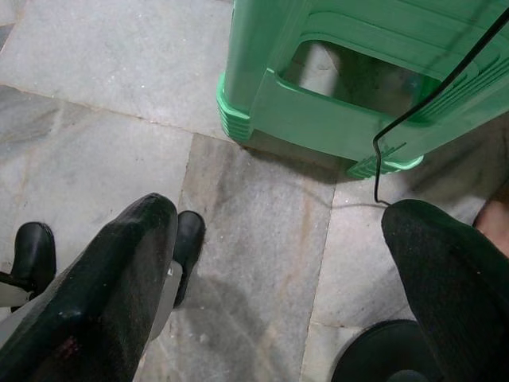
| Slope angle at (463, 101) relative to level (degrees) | 89 |
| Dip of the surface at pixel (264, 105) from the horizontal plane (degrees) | 85 |
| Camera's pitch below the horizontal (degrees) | 86 |
